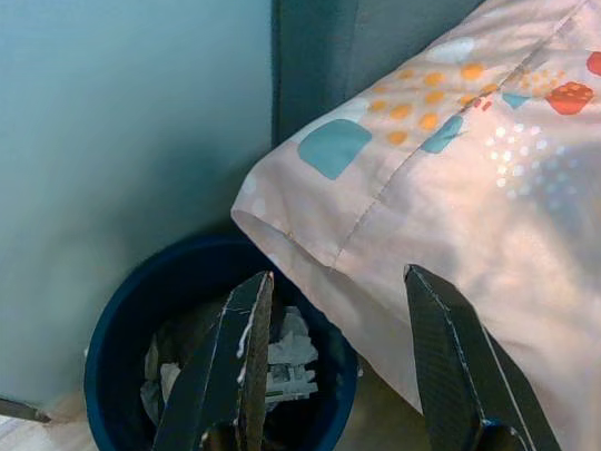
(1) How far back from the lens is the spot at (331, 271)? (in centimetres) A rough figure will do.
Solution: Somewhere near 31 centimetres.
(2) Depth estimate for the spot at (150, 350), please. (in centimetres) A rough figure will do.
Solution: It's about 59 centimetres away.
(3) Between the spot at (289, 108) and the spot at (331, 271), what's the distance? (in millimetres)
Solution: approx 199 millimetres
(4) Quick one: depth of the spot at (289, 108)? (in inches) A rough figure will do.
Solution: Looks like 17 inches.
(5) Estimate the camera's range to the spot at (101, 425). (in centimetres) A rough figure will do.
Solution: The camera is 45 centimetres from the spot at (101, 425).
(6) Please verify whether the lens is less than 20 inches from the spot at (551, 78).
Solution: Yes.
